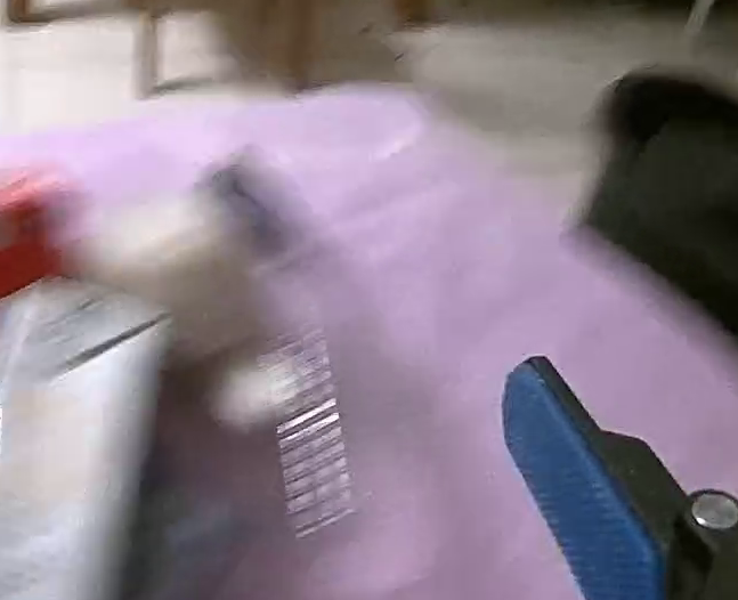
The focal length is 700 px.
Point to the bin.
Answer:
(724, 200)

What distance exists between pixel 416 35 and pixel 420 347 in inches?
82.66

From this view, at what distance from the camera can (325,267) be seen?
295mm

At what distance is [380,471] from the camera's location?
0.233m

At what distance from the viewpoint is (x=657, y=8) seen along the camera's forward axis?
3.020m

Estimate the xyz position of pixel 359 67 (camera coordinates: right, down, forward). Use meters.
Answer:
(-0.017, -0.657, 1.939)

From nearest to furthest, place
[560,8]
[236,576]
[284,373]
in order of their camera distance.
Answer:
[236,576], [284,373], [560,8]

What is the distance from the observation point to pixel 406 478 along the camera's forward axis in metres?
0.233

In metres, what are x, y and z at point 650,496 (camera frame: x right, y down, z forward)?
(0.036, 0.026, 0.083)

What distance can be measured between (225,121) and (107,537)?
26.3cm

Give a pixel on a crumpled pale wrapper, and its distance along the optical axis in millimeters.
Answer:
[200, 268], 211 millimeters

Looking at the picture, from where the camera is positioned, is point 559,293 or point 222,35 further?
point 222,35

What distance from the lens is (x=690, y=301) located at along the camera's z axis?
35.9cm

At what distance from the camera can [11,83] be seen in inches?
60.71

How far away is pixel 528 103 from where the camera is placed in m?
2.022

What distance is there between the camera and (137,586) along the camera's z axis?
170 mm

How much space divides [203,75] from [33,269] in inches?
66.07

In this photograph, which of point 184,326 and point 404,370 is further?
point 404,370

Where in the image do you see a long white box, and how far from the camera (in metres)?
(40,508), 0.136 metres

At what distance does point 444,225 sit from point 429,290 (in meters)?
0.046
